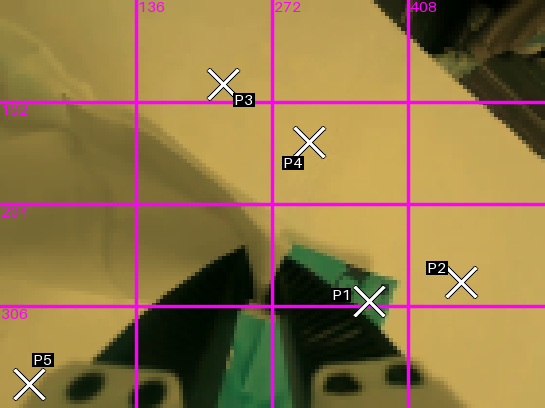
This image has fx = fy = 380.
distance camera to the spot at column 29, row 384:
241 mm
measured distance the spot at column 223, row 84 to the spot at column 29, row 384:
242 mm
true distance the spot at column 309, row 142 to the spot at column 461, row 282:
204 mm
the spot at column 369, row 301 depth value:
298 mm
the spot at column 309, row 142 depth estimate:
321 mm
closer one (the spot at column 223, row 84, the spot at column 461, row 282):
the spot at column 223, row 84
